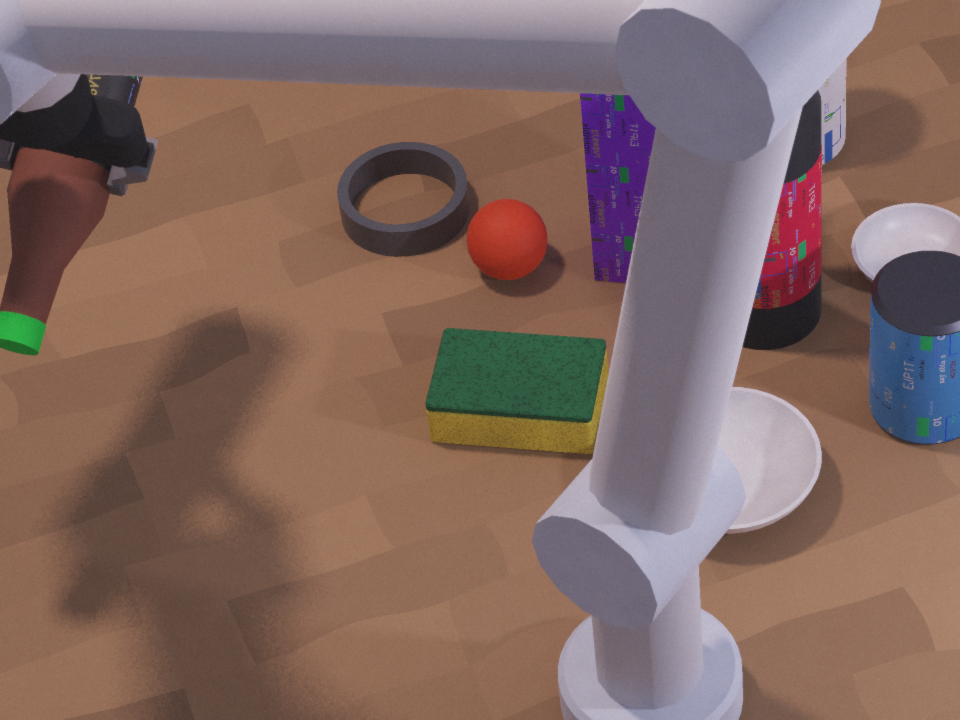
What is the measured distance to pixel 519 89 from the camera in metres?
1.365

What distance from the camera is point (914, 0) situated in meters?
2.172

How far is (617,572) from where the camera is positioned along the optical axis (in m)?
1.594

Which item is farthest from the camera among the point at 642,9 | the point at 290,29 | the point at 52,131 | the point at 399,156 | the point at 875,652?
the point at 399,156

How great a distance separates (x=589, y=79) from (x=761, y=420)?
0.594 metres

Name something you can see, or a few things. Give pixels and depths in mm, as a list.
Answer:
- ball (507, 239): 1969 mm
- sponge (517, 390): 1888 mm

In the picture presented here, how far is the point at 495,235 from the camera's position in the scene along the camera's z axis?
1970 millimetres

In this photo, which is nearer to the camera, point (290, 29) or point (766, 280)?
point (290, 29)

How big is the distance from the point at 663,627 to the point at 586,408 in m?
0.250

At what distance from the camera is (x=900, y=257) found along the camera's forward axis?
1839mm

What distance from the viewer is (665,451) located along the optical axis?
1.523 meters

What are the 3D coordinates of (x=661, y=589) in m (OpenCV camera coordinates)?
(0.099, 0.125, 1.590)

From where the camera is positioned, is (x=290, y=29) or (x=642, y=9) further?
(x=290, y=29)

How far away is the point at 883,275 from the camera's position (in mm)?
1830

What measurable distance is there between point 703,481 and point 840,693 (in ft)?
0.796

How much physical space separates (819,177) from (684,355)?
440 millimetres

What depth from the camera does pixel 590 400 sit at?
1.877 m

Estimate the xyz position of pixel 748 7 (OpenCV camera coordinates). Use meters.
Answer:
(0.116, -0.152, 1.262)
